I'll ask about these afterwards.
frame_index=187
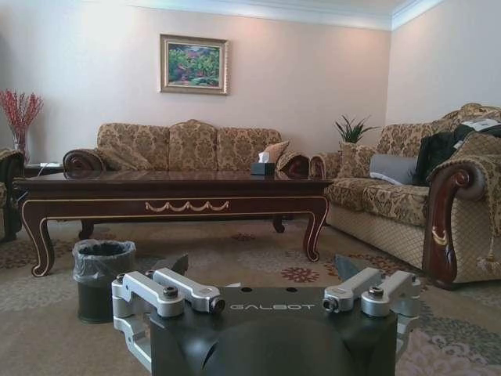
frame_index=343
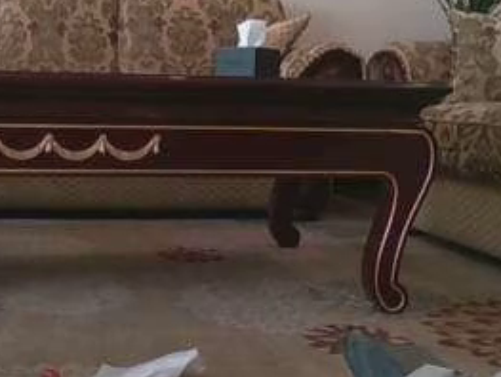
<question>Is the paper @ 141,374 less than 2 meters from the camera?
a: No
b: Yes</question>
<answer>b</answer>
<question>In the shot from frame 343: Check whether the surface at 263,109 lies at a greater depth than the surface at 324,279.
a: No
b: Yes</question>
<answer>a</answer>
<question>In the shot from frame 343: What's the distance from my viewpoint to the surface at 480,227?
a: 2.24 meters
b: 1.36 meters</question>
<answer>a</answer>
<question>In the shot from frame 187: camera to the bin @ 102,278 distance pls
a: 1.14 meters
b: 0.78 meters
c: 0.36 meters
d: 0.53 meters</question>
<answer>a</answer>
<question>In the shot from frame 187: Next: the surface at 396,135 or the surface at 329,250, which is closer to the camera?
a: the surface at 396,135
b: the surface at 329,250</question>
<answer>b</answer>
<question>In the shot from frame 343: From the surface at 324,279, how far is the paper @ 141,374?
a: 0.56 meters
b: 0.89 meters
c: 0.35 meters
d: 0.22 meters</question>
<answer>b</answer>
